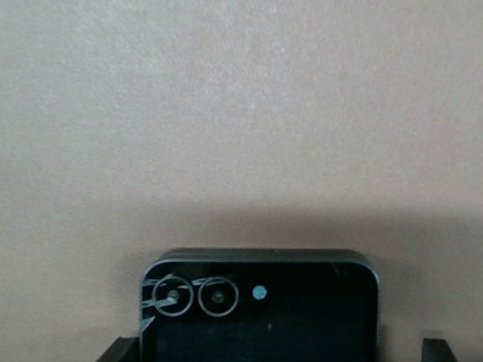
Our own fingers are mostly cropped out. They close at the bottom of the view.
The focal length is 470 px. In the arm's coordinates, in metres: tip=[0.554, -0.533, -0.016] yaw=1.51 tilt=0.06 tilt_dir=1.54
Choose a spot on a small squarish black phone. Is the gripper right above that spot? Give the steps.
Small squarish black phone: at (261, 355)
Where the gripper would land: (282, 349)
Gap right in the picture ≈ -0.006 m
Gap up in the picture ≈ 0.012 m
Picture right, in the arm's axes = (cos(yaw), sin(yaw)) = (cos(1.51), sin(1.51)) = (0.061, 0.998)
Picture up, in the arm's axes = (-sin(yaw), cos(yaw)) = (-0.998, 0.061)
Move = gap right × picture right + gap up × picture up = -0.006 × (0.061, 0.998) + 0.012 × (-0.998, 0.061) = (-0.012, -0.005) m
New position = tip + move = (0.554, -0.533) + (-0.012, -0.005) = (0.542, -0.538) m
Length of the move = √((-0.012)² + (-0.005)²) = 0.013 m
Lined up (within 0.02 m)? 0.013 < 0.02, so yes
